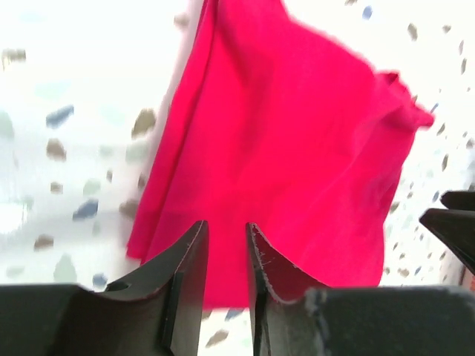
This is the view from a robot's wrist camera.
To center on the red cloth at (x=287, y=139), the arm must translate right.
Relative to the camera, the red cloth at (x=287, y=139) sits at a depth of 0.214 meters.
